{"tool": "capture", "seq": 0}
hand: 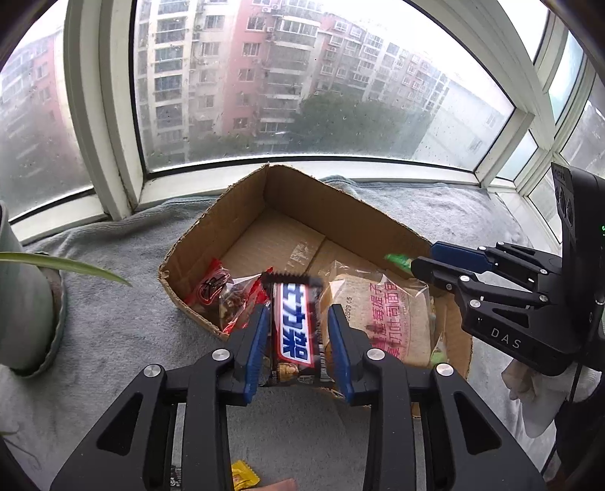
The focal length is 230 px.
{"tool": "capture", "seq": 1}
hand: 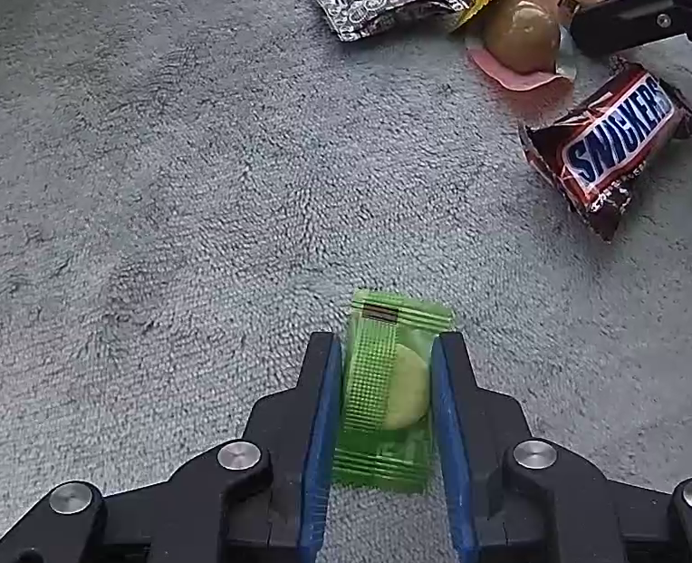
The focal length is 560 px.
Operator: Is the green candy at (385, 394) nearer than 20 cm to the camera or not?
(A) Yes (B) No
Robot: A
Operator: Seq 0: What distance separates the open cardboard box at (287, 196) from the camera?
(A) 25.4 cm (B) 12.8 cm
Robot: A
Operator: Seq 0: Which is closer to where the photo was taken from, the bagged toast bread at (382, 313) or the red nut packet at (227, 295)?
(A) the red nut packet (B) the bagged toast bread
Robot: A
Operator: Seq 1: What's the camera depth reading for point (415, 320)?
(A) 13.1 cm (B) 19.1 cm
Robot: A
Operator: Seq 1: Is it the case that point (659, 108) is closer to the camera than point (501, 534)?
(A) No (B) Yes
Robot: A
